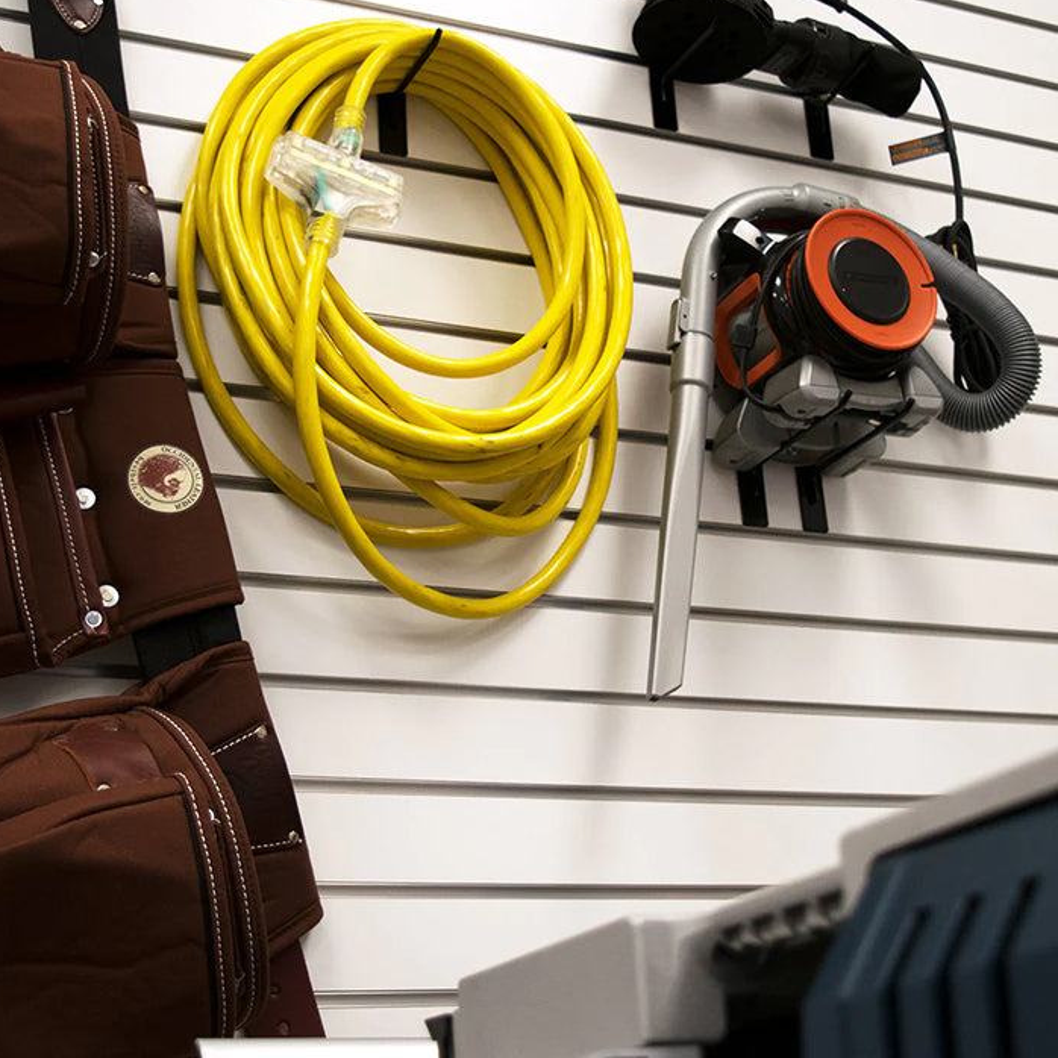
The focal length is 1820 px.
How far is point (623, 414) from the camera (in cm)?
155.7
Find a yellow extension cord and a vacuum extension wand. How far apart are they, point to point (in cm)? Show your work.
Yellow extension cord: at (341, 334), depth ≈ 137.9 cm
Vacuum extension wand: at (696, 416), depth ≈ 146.9 cm
Offset across the image ≈ 28.8 cm
Depth offset = 146.9 - 137.9 = 9.0 cm
Distance = sqrt(offset across the image^2 + depth offset^2) = sqrt(28.8^2 + 9.0^2) = 30.2 cm
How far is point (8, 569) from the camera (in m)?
1.259
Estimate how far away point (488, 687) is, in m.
1.450
